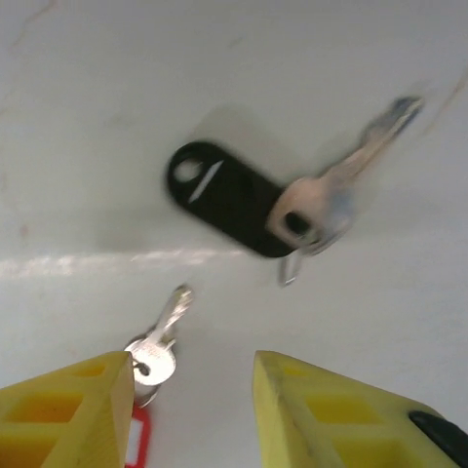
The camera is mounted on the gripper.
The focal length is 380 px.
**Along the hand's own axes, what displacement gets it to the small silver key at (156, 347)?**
left by 1.3 cm, down by 2.4 cm and forward by 3.3 cm

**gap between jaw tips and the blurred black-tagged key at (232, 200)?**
about 4.8 cm

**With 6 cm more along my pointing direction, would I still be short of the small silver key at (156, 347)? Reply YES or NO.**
NO

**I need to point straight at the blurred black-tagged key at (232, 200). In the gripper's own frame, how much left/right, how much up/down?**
right by 1.1 cm and up by 3.1 cm

